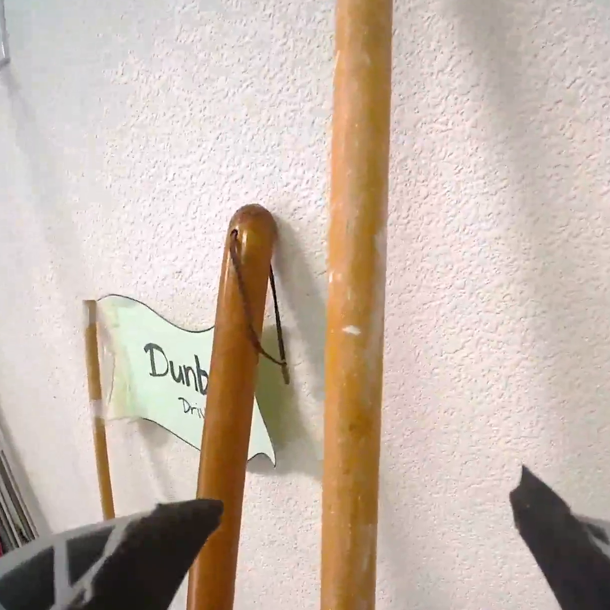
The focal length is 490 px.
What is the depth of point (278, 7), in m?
0.277
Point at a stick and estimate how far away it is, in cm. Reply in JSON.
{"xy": [90, 306], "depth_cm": 47.5}
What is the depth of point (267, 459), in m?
0.430
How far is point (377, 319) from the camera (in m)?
0.195
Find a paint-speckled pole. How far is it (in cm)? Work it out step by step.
Pixel: (362, 35)
Opposite edges: (326, 386), (381, 387)
Size in pixels = √((381 - 326)² + (387 - 386)²) = 55 px
Actual size ≈ 2.3 cm
Depth = focal length · actual size / size in pixels = 490 · 2.3 / 55 = 20.5 cm
